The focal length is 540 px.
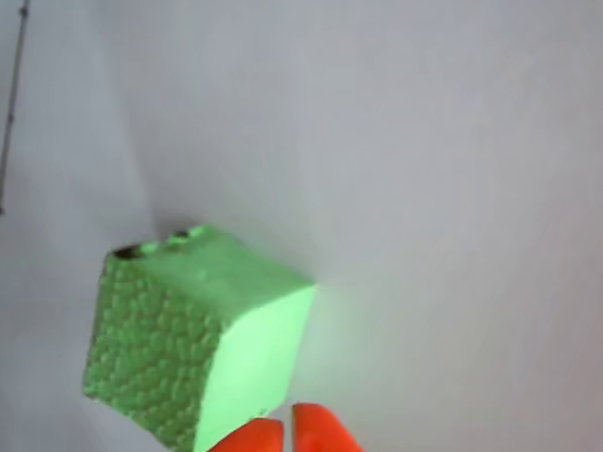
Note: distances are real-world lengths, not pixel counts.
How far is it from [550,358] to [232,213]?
7.4 cm

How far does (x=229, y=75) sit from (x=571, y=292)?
86 millimetres

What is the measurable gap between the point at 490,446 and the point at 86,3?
150 millimetres

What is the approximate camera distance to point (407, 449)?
0.398 ft

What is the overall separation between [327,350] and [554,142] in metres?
0.07

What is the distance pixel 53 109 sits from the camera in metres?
0.16

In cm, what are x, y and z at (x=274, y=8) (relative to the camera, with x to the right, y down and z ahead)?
(-0.6, -5.0, 12.0)

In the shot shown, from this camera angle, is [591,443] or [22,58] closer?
[591,443]

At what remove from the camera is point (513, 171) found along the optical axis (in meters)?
0.10

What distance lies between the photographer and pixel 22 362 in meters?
0.19

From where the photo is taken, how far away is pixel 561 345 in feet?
0.34

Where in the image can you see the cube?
(188, 348)

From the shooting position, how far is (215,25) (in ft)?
0.42

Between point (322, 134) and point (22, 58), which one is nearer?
point (322, 134)

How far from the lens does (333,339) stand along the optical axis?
12.6cm

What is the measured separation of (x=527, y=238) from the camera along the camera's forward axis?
102 millimetres

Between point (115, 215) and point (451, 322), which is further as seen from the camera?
point (115, 215)

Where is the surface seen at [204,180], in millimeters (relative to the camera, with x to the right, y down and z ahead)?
(-25, -12, 137)
